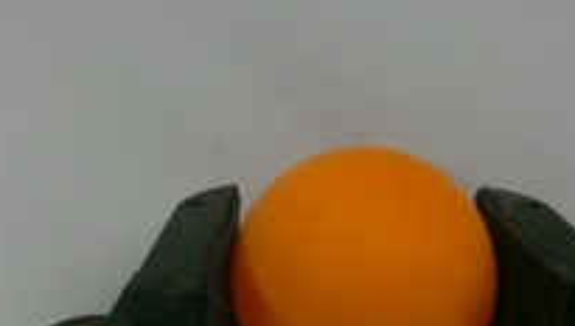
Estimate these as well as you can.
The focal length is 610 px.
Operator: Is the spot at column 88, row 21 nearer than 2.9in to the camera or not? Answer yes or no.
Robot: No.
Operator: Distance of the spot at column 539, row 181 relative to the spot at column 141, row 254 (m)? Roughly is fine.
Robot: 0.08
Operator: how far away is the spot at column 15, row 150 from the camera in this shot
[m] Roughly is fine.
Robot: 0.12
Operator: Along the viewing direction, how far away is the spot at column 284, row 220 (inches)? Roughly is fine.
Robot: 3
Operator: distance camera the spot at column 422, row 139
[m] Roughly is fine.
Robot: 0.12
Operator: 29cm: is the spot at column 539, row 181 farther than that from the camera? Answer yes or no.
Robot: No.
